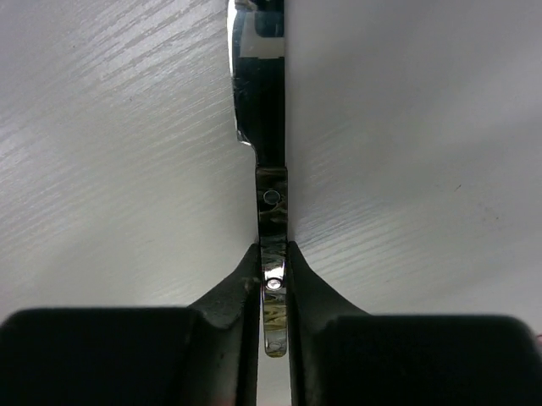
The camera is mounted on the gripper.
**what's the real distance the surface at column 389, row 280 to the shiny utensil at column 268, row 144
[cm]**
I'd say 9.2 centimetres.

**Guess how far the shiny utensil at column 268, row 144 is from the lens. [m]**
Somewhere near 0.120 metres.

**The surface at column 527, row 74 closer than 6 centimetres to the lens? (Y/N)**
N

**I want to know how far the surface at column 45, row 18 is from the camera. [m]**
The camera is 0.100 metres from the surface at column 45, row 18.

